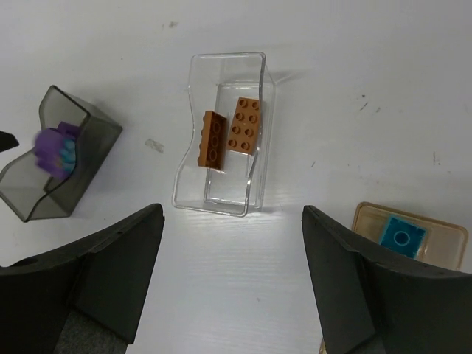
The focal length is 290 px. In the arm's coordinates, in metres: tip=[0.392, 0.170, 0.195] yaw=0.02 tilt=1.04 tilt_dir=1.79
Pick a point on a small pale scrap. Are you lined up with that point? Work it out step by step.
Small pale scrap: pixel (153, 144)
Going straight down, the gripper lands at: (291, 213)
Gap right in the image ≈ -0.179 m
Gap up in the image ≈ 0.090 m
Image right, in the arm's axes = (cos(yaw), sin(yaw)) = (cos(0.02), sin(0.02)) = (1.000, 0.020)
Image up, in the arm's axes = (-sin(yaw), cos(yaw)) = (-0.020, 1.000)
Move = gap right · image right + gap up · image up = -0.179 · (1.000, 0.020) + 0.090 · (-0.020, 1.000) = (-0.181, 0.086) m
Goal = tip + move = (0.392, 0.170) + (-0.181, 0.086) = (0.211, 0.256) m
Length of the move = √((-0.181)² + 0.086²) = 0.200 m
Lined up (within 0.02 m)? 0.200 ≥ 0.02, so no
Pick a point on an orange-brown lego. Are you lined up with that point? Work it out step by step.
Orange-brown lego: pixel (246, 119)
Going straight down, the gripper lands at: (291, 213)
Gap right in the image ≈ -0.047 m
Gap up in the image ≈ 0.106 m
Image right, in the arm's axes = (cos(yaw), sin(yaw)) = (cos(0.02), sin(0.02)) = (1.000, 0.020)
Image up, in the arm's axes = (-sin(yaw), cos(yaw)) = (-0.020, 1.000)
Move = gap right · image right + gap up · image up = -0.047 · (1.000, 0.020) + 0.106 · (-0.020, 1.000) = (-0.049, 0.105) m
Goal = tip + move = (0.392, 0.170) + (-0.049, 0.105) = (0.343, 0.275) m
Length of the move = √((-0.049)² + 0.105²) = 0.116 m
Lined up (within 0.02 m)? 0.116 ≥ 0.02, so no
